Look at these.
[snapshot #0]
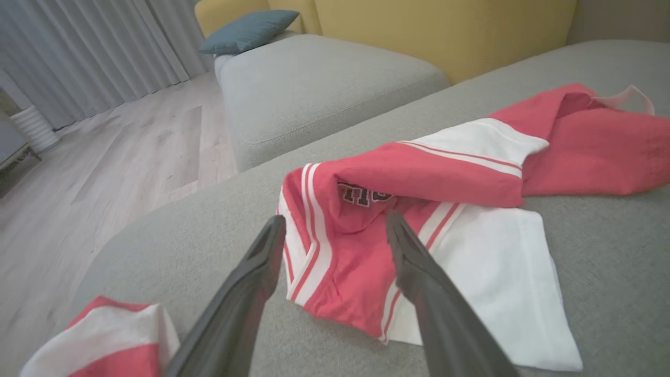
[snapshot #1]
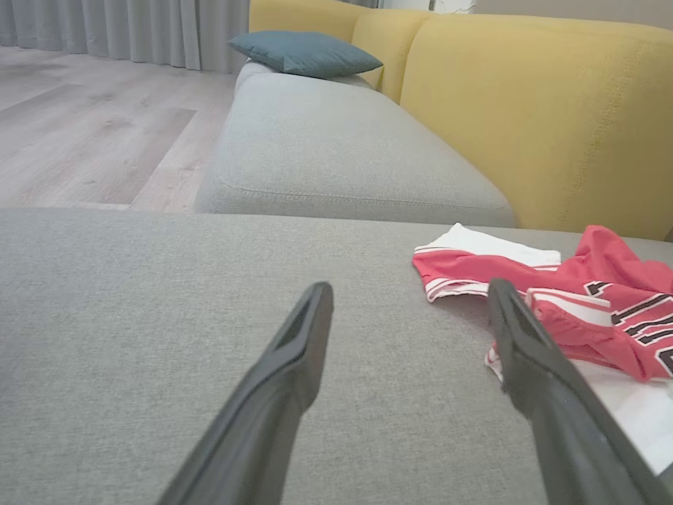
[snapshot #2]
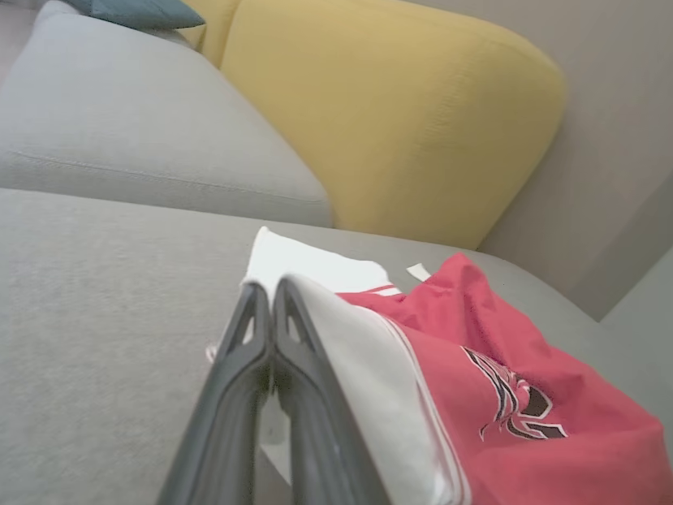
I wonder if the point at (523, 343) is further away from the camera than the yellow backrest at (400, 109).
No.
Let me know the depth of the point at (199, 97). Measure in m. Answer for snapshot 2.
0.80
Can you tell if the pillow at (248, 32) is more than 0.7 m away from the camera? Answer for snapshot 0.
Yes.
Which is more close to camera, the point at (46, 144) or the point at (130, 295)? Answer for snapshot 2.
point at (130, 295)
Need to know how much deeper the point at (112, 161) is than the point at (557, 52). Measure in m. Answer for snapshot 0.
1.10
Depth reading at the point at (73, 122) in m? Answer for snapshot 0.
2.84
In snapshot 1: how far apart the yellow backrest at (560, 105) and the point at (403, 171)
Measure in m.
0.31
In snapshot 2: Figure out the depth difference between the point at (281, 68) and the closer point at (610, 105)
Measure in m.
0.28
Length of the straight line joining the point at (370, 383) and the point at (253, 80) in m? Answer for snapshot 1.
1.33
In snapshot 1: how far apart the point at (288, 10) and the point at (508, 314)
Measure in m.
2.94
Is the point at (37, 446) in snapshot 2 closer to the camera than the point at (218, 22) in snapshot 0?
Yes.
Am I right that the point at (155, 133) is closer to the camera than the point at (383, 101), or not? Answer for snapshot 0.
No.
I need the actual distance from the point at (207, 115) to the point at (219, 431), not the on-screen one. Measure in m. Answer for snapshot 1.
2.38
